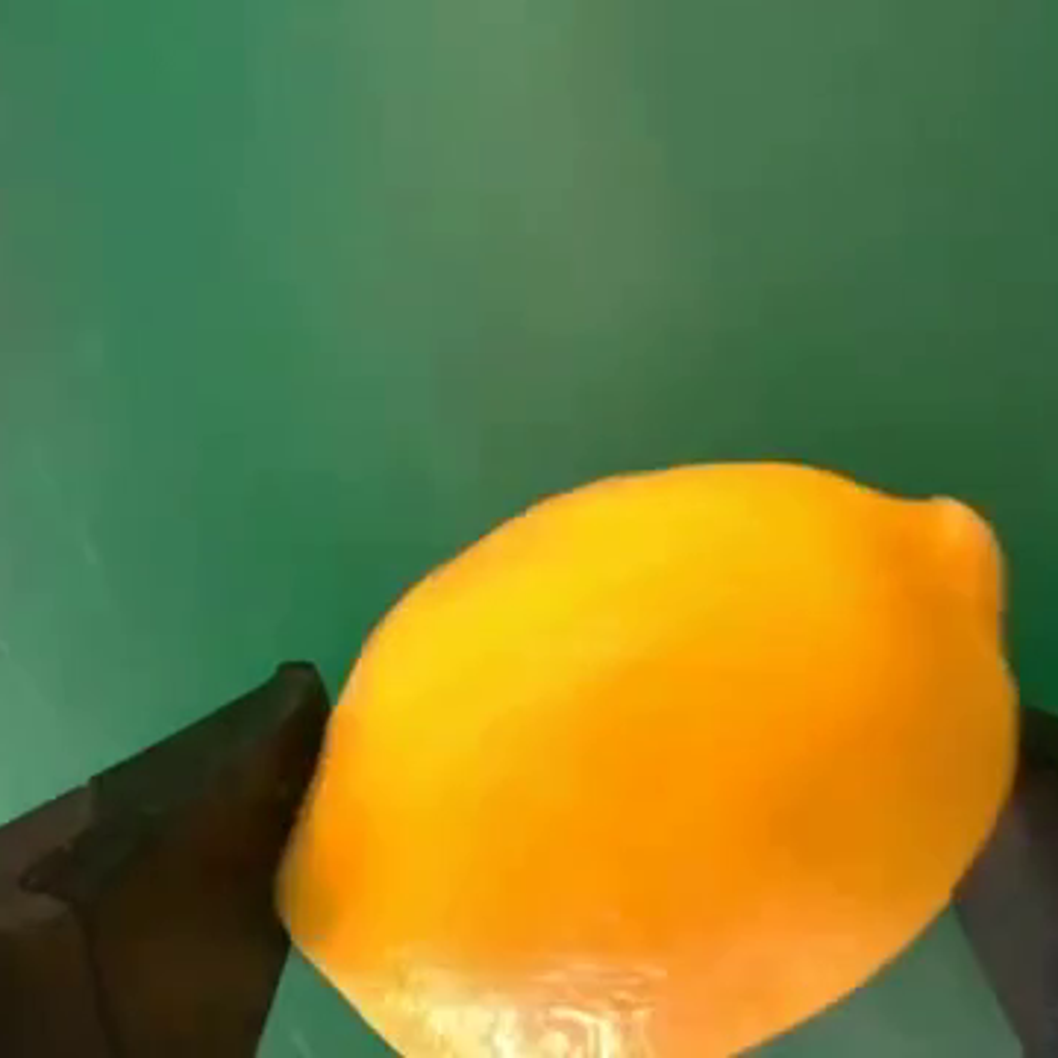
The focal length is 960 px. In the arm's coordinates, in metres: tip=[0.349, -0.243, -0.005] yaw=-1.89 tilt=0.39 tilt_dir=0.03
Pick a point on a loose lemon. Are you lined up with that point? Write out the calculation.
Loose lemon: at (662, 747)
Spot straight below the gripper: (622, 705)
Offset right in the picture ~ 0.006 m
Offset up in the picture ~ 0.002 m
Picture right, in the arm's axes = (cos(yaw), sin(yaw)) = (cos(-1.89), sin(-1.89)) = (-0.314, -0.949)
Picture up, in the arm's axes = (-sin(yaw), cos(yaw)) = (0.949, -0.314)
Move = offset right * picture right + offset up * picture up = 0.006 * (-0.314, -0.949) + 0.002 * (0.949, -0.314) = (0.000, -0.006) m
New position = tip + move = (0.349, -0.243) + (0.000, -0.006) = (0.349, -0.249) m
Length of the move = sqrt(0.000**2 + (-0.006)**2) = 0.006 m
Lined up (within 0.02 m)? 0.006 < 0.02, so yes
